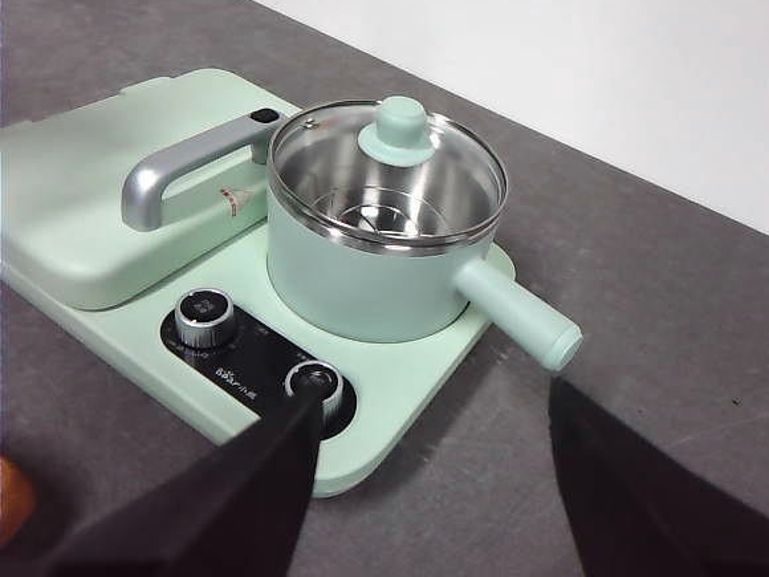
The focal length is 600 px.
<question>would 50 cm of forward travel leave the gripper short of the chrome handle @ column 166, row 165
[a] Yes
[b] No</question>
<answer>[b]</answer>
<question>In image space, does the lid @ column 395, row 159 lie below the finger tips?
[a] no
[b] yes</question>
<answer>[a]</answer>
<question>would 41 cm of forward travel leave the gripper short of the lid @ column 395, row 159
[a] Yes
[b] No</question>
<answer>[b]</answer>
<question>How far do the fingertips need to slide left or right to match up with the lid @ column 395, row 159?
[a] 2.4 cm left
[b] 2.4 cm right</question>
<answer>[a]</answer>
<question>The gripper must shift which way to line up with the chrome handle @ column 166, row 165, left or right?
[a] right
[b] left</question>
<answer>[b]</answer>
